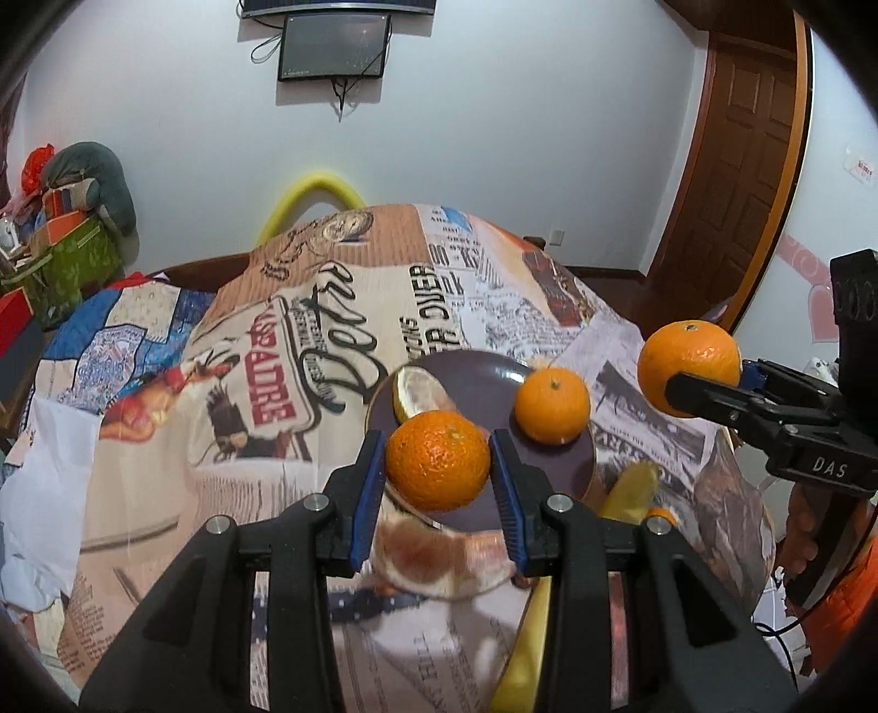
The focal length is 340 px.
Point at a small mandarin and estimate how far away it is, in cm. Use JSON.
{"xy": [437, 460], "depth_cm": 10.1}
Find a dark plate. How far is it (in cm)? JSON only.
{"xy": [477, 378], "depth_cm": 32.6}
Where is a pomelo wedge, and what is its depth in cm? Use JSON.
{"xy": [415, 392], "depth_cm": 27.7}
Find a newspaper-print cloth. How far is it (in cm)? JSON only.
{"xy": [341, 351], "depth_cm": 35.6}
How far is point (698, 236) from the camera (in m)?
1.554
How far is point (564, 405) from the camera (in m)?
0.255
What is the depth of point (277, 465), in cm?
21.8
